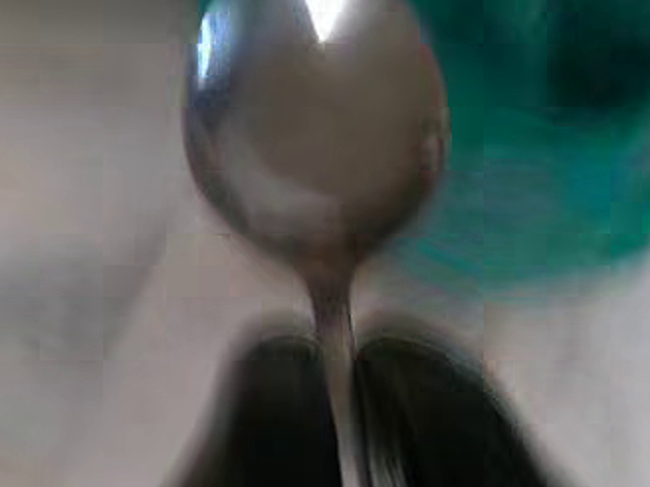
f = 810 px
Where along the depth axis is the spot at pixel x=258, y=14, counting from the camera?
Approximately 11 centimetres.
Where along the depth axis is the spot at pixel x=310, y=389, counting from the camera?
Approximately 7 centimetres.
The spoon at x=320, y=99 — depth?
Approximately 11 centimetres.
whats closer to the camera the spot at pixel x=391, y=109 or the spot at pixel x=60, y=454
The spot at pixel x=391, y=109.
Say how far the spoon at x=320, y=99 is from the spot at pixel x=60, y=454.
Approximately 57 centimetres.
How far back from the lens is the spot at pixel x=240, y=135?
Approximately 12 centimetres.
